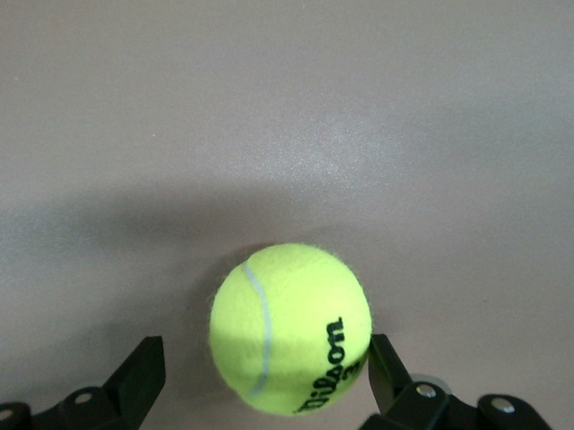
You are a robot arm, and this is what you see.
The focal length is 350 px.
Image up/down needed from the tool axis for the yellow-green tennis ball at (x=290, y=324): up
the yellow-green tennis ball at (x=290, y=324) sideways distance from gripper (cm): 1.1 right
